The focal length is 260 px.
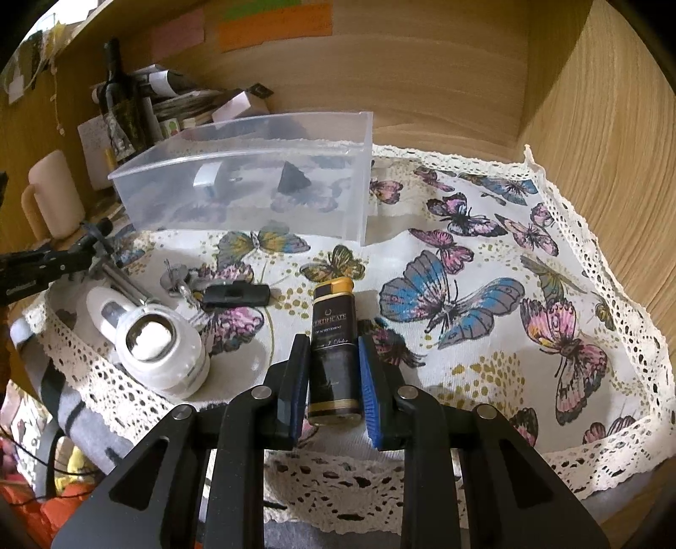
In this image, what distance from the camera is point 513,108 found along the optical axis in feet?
0.916

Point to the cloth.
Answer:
(464, 274)

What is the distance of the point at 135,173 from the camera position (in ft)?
0.573

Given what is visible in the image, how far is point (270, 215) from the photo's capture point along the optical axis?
0.199 metres

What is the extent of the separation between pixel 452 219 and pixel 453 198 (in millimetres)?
46

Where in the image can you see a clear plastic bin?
(254, 185)

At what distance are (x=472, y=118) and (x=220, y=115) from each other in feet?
1.341

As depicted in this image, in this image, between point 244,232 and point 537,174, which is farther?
point 537,174

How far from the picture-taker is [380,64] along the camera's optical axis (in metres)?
0.299

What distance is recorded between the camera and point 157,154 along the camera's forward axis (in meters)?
0.242

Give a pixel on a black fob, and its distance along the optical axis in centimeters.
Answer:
(234, 294), 16.0 centimeters

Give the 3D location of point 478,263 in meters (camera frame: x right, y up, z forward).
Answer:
(0.113, 0.013, 0.178)

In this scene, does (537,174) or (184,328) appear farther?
(537,174)

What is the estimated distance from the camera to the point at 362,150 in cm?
14.7

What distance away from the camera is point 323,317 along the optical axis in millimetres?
127

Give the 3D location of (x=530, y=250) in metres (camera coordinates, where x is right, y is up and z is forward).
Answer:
(0.188, 0.028, 0.192)

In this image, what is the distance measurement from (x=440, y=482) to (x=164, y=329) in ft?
0.403

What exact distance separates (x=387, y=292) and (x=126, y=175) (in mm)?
253

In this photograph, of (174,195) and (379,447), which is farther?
(174,195)

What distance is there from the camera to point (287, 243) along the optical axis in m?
0.199
